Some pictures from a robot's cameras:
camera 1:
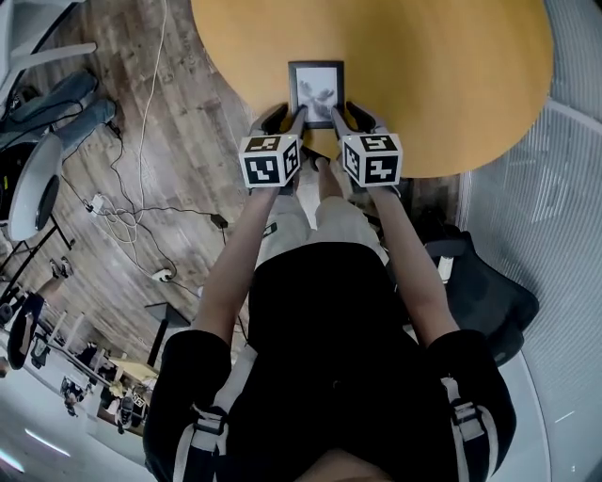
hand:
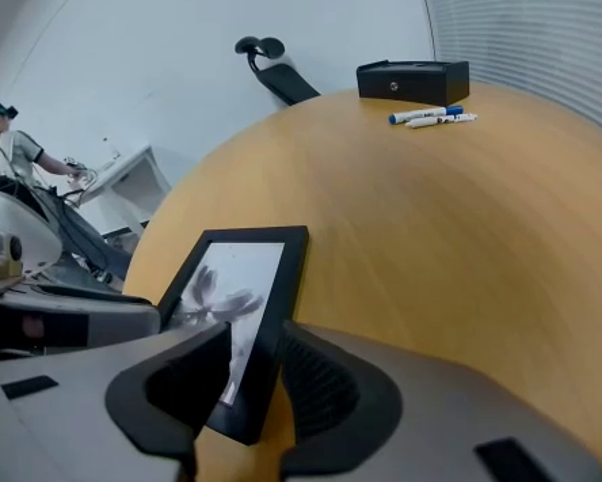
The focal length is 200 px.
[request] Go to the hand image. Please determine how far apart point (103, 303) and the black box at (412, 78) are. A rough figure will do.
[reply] 24 in
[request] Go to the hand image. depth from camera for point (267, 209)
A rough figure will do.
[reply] 9 in
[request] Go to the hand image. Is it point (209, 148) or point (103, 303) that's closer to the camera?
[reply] point (103, 303)
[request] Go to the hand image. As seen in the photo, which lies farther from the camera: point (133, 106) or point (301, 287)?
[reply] point (133, 106)
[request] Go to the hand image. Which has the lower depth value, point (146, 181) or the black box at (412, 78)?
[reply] the black box at (412, 78)
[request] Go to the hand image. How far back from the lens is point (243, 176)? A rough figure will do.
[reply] 13 in
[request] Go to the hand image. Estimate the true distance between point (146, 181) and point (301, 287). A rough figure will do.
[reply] 78 in
